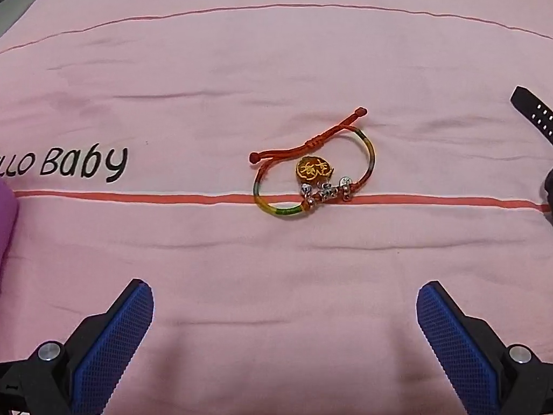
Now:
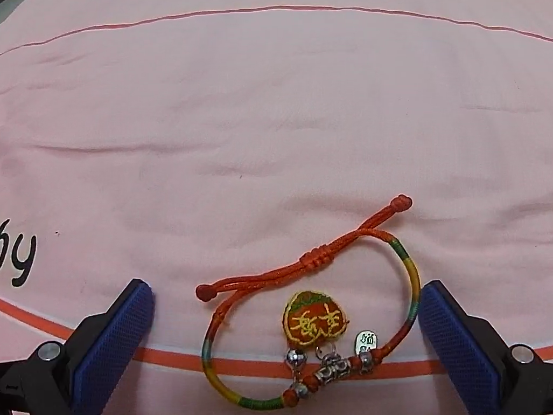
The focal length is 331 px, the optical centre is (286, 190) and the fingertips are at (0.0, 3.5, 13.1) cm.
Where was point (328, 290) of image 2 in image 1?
[322, 156]
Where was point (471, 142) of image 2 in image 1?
[408, 86]
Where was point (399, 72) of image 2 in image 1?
[363, 47]
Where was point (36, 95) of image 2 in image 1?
[98, 67]
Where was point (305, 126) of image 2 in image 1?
[304, 79]
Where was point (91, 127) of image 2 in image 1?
[157, 83]
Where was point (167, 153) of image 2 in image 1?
[218, 96]
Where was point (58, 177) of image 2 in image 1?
[139, 113]
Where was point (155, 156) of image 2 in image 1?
[209, 97]
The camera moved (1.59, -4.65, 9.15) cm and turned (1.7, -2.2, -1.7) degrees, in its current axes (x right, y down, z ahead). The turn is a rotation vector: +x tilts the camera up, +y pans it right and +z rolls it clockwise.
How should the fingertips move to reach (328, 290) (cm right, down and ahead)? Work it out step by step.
Same point in image 1: (322, 156)
Lens distortion: small
Corrected for the turn = (322, 156) rotated by (-1.7, 2.2, 1.7) degrees = (336, 167)
Shift in y = 167 - 290 = -123 px
Pixels from centre = 167 - 190 = -23 px
Depth = (focal length · move down - pixels from centre · move ahead) / shift = (331 · (-4.65) - (-23) · 9.15) / (-123) = (-1539.15 - (-210.45)) / (-123) = -1328.7 / (-123) = 10.8 cm
Right of the camera = (x - centre x) · depth / focal length = (328 - 286) · 10.8 / 331 = 1.4 cm
Down from the camera = (y - centre y) · depth / focal length = (290 - 190) · 10.8 / 331 = 3.3 cm
Offset = (right, down, depth) - fingertips = (1.4, 3.3, 10.8) - (0.0, 3.5, 13.1) = (1.4, -0.2, -2.3) cm
Between the fingers? yes
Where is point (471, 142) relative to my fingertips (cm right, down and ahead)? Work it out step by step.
Same point in image 1: (408, 86)
Lens distortion: too large to triangulate
Depth ≈ 14.3 cm
Right of the camera ≈ 9.1 cm
Down from the camera ≈ -2.4 cm
Offset = (right, down, depth) - fingertips = (9.1, -2.4, 14.3) - (0.0, 3.5, 13.1) = (9.1, -5.9, 1.2) cm
Between the fingers? no
